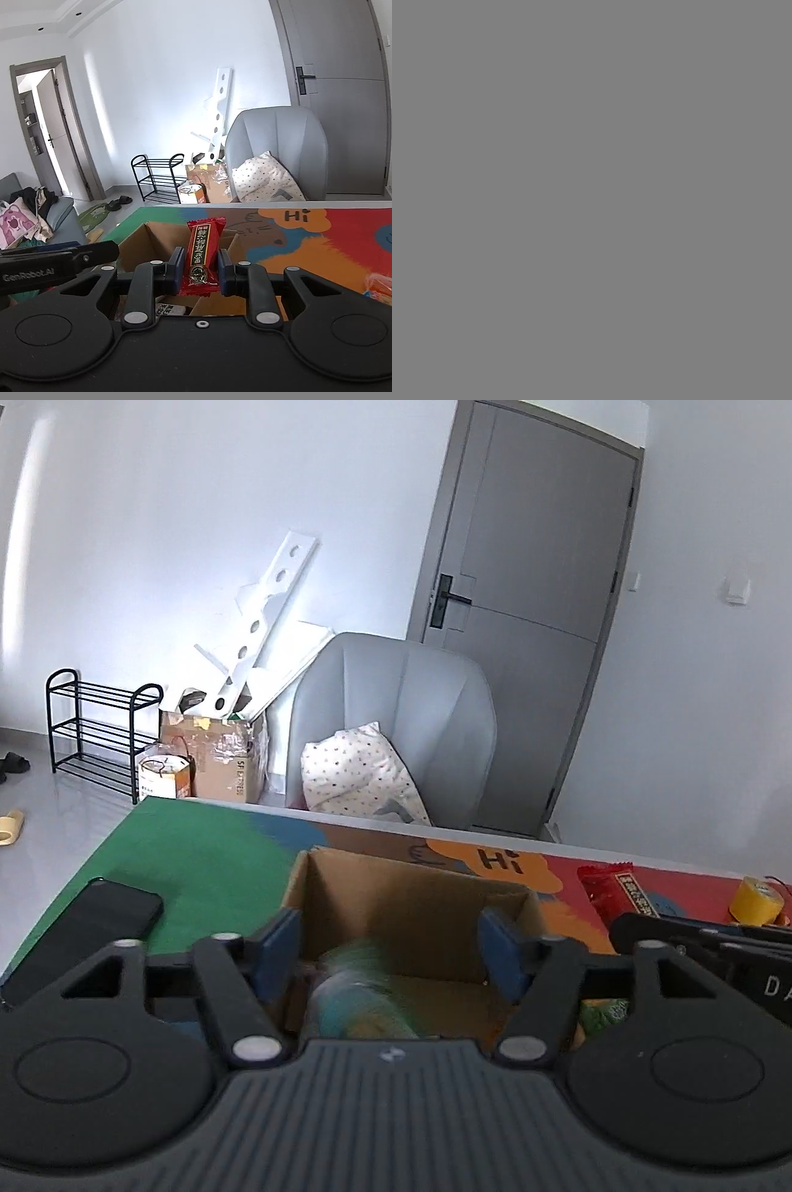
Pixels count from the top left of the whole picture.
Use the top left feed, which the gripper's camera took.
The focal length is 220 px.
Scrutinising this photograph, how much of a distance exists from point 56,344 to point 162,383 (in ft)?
0.093

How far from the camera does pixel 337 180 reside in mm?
1726

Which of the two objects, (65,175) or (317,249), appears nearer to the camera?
(317,249)

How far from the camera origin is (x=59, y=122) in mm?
2556

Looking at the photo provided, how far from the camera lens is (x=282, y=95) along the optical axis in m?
1.625

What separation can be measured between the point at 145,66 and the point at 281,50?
53.08 inches

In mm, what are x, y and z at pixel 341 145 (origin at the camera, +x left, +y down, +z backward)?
(-1224, -436, -1571)

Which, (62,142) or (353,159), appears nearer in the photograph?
(353,159)

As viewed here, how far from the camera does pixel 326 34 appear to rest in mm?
1197

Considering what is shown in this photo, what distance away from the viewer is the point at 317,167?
852 mm

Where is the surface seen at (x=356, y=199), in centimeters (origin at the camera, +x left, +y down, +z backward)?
(-147.2, 3.0, -168.3)

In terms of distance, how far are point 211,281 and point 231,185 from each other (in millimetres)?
914

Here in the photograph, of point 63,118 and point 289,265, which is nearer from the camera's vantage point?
point 289,265

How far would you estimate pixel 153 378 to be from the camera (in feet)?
0.115

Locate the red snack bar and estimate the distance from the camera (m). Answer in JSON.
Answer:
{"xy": [200, 256], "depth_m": 0.128}

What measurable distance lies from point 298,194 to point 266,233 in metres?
0.586

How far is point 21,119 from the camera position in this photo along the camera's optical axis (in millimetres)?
1819

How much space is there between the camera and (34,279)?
99mm
